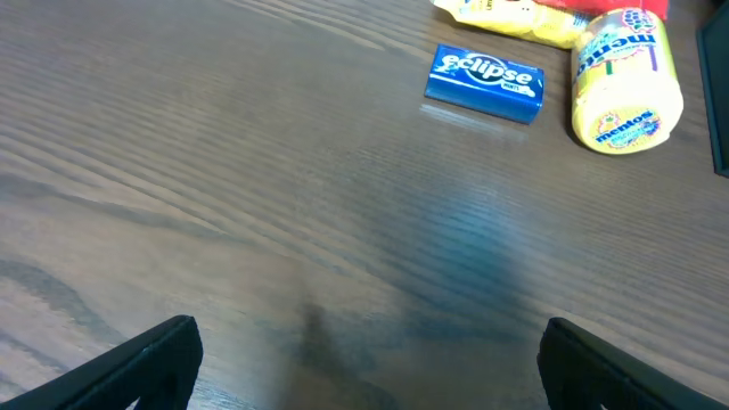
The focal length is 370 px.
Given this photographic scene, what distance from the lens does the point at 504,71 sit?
0.249 m

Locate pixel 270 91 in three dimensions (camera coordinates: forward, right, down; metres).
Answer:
(0.252, -0.066, -0.078)

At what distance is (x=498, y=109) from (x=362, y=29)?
0.420 ft

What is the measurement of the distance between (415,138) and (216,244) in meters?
0.137

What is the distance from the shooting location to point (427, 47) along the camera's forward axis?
0.291 meters

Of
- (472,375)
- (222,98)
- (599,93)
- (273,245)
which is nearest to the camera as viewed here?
(472,375)

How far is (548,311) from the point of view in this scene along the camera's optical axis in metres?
0.192

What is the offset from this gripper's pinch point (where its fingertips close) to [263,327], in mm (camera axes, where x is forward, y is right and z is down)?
(81, -48, 24)

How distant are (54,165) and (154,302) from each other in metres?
0.108

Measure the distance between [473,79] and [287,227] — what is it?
0.154 metres

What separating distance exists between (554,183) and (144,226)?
0.794 ft

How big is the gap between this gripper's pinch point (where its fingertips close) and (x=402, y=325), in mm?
92

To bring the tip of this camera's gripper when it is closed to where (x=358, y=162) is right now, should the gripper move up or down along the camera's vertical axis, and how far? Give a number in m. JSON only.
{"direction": "up", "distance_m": 0.061}

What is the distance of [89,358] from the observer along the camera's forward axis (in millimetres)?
163

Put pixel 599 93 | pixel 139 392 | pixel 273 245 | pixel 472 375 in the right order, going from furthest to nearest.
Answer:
pixel 599 93
pixel 273 245
pixel 472 375
pixel 139 392

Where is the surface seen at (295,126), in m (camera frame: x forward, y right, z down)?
(0.238, -0.046, -0.051)

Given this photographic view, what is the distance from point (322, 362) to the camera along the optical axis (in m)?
0.170

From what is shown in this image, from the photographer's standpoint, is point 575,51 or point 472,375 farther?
point 575,51

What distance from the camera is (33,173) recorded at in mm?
205

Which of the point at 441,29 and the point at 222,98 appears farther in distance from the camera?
the point at 441,29

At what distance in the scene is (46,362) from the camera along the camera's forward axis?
0.526 ft

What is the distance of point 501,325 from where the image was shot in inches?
7.34

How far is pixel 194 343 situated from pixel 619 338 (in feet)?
0.657

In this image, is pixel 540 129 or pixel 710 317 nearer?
pixel 710 317

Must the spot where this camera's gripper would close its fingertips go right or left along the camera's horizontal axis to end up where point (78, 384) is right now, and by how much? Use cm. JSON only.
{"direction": "left", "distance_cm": 4.7}

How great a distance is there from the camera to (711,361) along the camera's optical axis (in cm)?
18.6

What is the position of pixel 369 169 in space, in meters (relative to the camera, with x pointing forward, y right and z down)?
(0.227, 0.001, -0.022)
